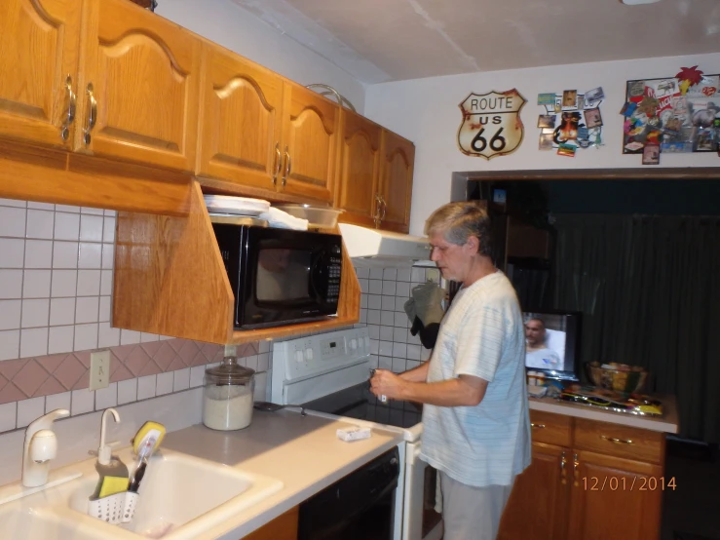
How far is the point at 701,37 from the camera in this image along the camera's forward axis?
2029 mm

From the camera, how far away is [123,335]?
1.62 meters

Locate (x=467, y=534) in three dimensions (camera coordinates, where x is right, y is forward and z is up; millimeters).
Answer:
(334, 1726, -823)

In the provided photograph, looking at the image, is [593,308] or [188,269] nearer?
[188,269]

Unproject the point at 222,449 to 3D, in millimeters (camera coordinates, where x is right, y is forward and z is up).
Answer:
(-412, 1663, -539)

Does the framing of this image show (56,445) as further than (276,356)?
No

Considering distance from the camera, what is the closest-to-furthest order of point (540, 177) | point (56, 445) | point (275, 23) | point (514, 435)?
point (56, 445) < point (514, 435) < point (275, 23) < point (540, 177)

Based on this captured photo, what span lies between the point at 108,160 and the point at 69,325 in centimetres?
52

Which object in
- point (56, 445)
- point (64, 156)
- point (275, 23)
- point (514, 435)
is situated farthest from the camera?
point (275, 23)

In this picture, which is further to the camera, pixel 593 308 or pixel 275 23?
pixel 593 308

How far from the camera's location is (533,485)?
2.49m

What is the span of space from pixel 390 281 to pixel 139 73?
67.5 inches

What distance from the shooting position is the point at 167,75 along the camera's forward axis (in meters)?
1.32

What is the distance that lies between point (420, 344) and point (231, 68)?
1612mm

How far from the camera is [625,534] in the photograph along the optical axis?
91.9 inches

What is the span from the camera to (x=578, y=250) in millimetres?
4488

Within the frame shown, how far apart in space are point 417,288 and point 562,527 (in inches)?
48.5

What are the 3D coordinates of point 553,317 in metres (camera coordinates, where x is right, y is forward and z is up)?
(0.98, 2.81, -0.24)

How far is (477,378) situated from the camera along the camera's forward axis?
5.28 ft

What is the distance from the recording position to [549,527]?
246cm

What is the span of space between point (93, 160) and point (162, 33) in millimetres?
358

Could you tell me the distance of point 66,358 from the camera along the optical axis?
1.46 meters

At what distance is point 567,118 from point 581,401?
124 centimetres
